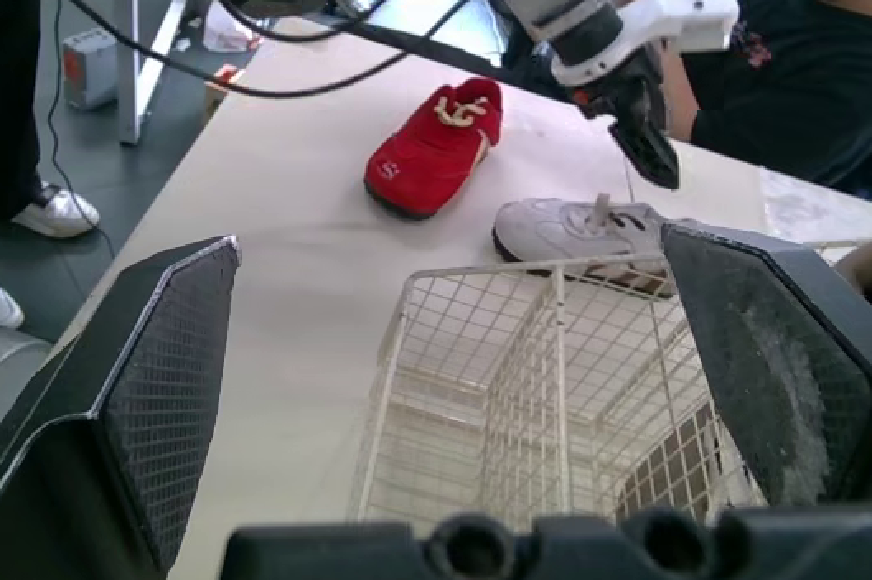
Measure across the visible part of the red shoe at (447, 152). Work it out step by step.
Real span ≈ 7.0 cm
Edge pixels: (412, 117), (469, 174)
Span in the image = √((469 − 412)² + (174 − 117)²) = 81 px
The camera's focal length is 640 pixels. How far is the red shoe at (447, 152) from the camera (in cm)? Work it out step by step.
Depth = focal length × real span / span in the image = 640 × 7.0 / 81 = 55.3 cm
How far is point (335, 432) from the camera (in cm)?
37.8
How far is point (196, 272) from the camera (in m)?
0.09
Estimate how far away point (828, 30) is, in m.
0.89
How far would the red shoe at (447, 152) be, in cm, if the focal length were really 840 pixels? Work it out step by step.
Depth = focal length × real span / span in the image = 840 × 7.0 / 81 = 72.6 cm
